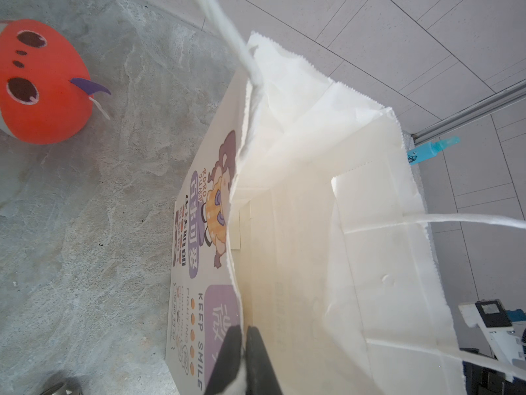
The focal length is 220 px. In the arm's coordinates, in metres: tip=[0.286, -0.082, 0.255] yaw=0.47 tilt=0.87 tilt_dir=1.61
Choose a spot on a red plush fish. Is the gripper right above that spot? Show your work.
Red plush fish: at (8, 66)
Spot straight below the gripper: (209, 323)
Gap right in the image ≈ -0.170 m
Gap up in the image ≈ 0.210 m
Image right, in the arm's axes = (cos(yaw), sin(yaw)) = (cos(0.47), sin(0.47)) = (0.892, 0.453)
Image up, in the arm's axes = (-sin(yaw), cos(yaw)) = (-0.453, 0.892)
Move = gap right × image right + gap up × image up = -0.170 × (0.892, 0.453) + 0.210 × (-0.453, 0.892) = (-0.247, 0.110) m
Target = tip + move = (0.286, -0.082) + (-0.247, 0.110) = (0.039, 0.028) m
Distance to move = √((-0.247)² + 0.110²) = 0.270 m
Lined up (within 0.02 m)? 0.270 ≥ 0.02, so no
